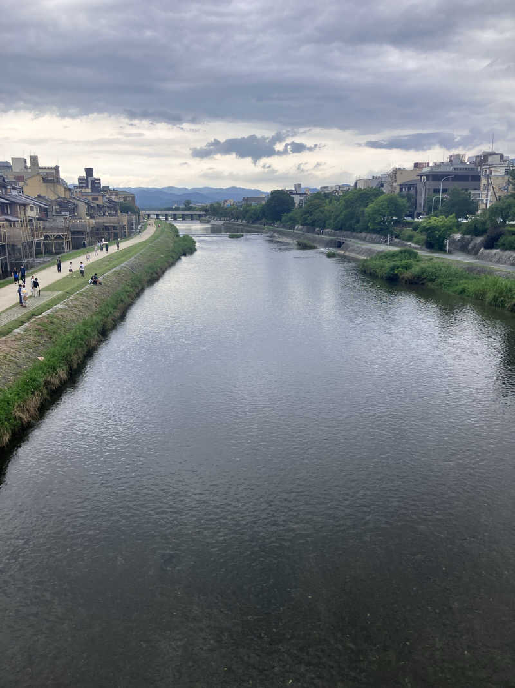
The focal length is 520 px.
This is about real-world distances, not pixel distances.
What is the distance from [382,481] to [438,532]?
11.2ft

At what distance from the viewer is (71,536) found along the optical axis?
17906 millimetres

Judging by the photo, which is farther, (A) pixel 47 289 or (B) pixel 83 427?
(A) pixel 47 289

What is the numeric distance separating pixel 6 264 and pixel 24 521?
4609cm

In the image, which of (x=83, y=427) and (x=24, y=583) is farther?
(x=83, y=427)

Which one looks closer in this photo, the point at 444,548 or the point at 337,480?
the point at 444,548

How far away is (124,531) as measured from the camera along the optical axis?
18188 millimetres

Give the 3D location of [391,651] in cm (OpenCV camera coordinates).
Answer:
(351, 804, 1355)

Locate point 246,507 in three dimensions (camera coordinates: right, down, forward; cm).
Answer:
(-40, 617, 1952)

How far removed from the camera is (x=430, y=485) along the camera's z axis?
21.1 m

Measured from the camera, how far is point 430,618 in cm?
1454

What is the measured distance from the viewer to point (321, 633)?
14.0 m

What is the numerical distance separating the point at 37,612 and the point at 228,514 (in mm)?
6933

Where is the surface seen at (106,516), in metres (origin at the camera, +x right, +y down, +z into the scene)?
(-5.55, 6.34, 19.02)

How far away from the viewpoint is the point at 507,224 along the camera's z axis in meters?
78.7

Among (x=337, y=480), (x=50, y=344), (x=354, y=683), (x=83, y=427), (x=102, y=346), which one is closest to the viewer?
(x=354, y=683)

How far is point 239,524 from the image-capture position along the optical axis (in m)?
18.5

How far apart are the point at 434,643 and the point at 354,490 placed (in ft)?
23.9

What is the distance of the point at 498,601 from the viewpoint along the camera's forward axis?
594 inches

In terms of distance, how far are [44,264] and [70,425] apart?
46.0m

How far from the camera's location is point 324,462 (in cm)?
2272

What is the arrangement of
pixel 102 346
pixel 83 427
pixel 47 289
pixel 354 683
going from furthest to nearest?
pixel 47 289 → pixel 102 346 → pixel 83 427 → pixel 354 683

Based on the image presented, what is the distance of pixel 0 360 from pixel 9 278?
31326 mm
